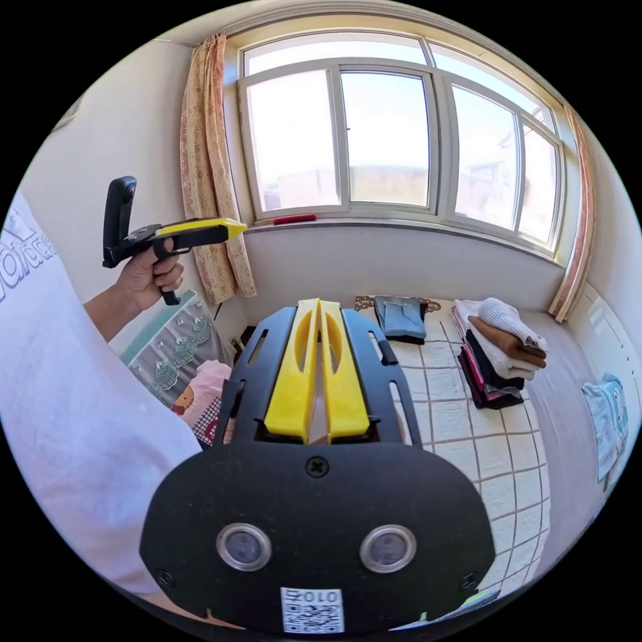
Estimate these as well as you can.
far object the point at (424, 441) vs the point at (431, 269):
The point at (431, 269).
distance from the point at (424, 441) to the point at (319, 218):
179 centimetres.
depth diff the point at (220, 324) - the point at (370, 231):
40 centimetres.
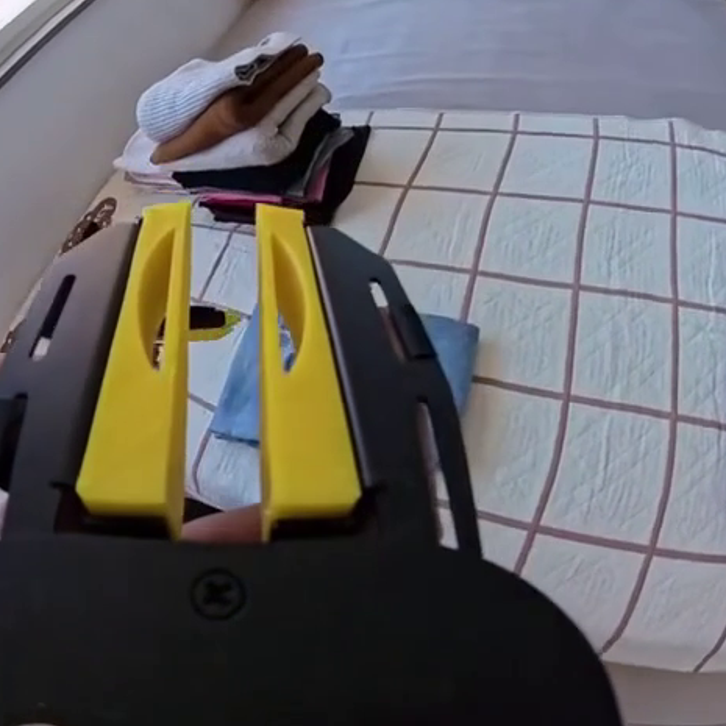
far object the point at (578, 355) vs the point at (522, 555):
The point at (578, 355).
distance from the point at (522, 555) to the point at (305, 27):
216 centimetres.
